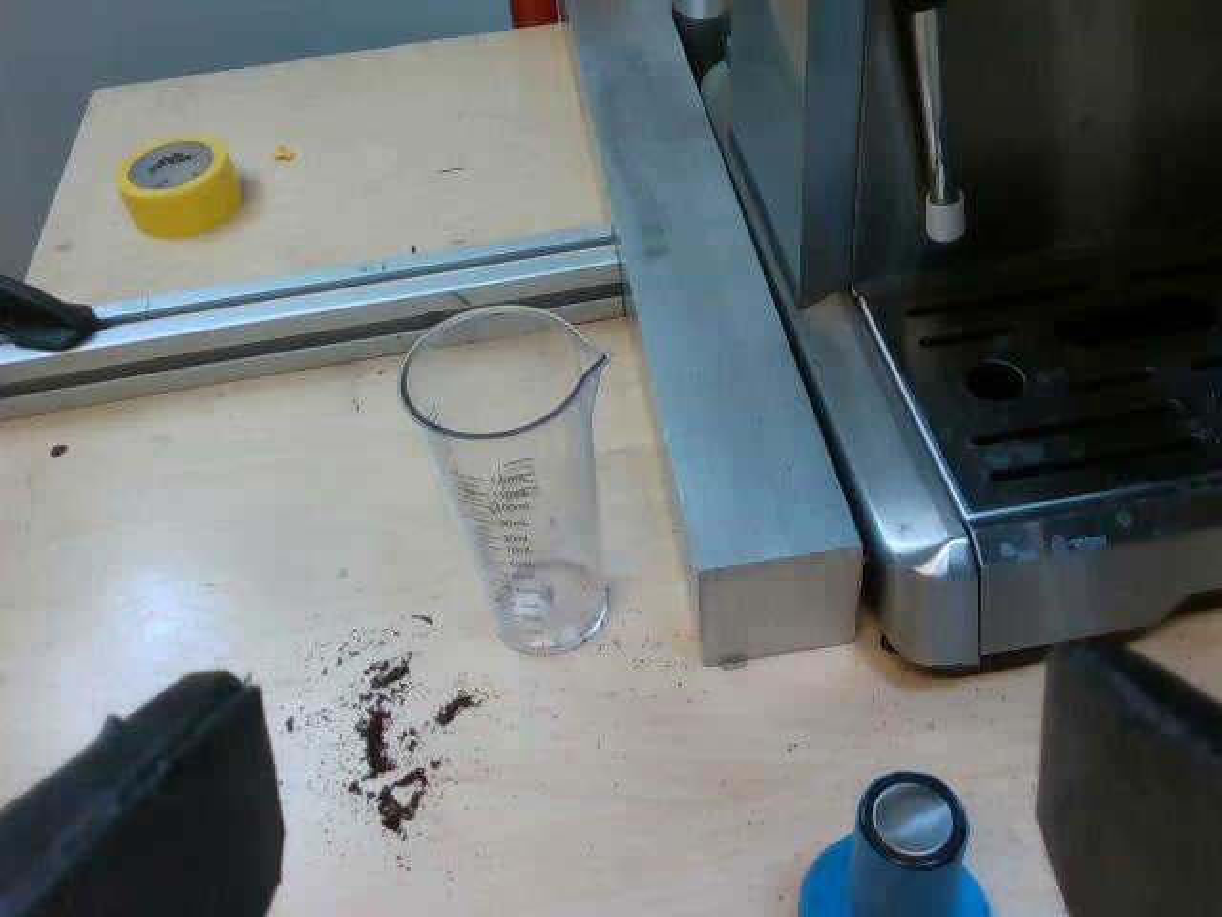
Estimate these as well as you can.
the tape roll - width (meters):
0.054
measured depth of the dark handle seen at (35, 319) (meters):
0.487
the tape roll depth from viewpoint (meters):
0.563
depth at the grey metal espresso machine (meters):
0.392
